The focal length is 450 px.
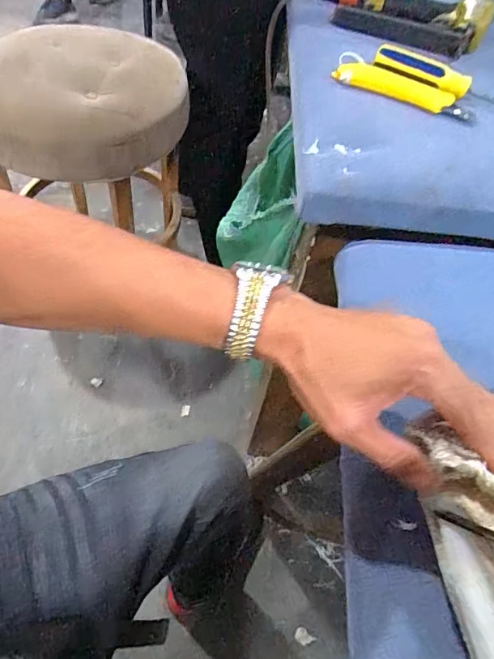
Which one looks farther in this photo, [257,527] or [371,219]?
[257,527]

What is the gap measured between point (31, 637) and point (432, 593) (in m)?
0.33

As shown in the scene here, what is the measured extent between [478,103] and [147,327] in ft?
1.60

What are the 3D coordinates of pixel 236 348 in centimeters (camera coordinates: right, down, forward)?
(-0.6, 1.1, 26.9)

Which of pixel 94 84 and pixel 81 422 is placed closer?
pixel 94 84

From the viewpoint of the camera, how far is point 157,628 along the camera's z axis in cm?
48.1

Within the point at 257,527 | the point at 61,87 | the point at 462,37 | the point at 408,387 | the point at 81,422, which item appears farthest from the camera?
the point at 81,422

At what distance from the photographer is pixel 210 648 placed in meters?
0.82

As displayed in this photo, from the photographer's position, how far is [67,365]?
1.14 m

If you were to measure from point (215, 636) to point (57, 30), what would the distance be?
1.29 m

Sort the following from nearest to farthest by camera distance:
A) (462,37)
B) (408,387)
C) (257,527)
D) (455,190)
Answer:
(408,387)
(455,190)
(462,37)
(257,527)

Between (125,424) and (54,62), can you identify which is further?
(125,424)

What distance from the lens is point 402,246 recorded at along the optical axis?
446mm

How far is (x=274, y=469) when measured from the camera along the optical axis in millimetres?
1045

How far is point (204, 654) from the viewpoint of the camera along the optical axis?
81.0cm

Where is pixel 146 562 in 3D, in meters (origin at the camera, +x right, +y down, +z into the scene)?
(-0.107, 0.245, 0.473)

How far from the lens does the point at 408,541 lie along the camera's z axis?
0.29 meters

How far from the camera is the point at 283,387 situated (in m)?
1.06

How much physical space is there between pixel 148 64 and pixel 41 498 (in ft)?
2.68

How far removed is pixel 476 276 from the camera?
43.9cm

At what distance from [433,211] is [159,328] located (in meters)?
0.31

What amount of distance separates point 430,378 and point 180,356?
962 mm

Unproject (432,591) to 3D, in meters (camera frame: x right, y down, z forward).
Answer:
(0.108, 0.153, 0.275)
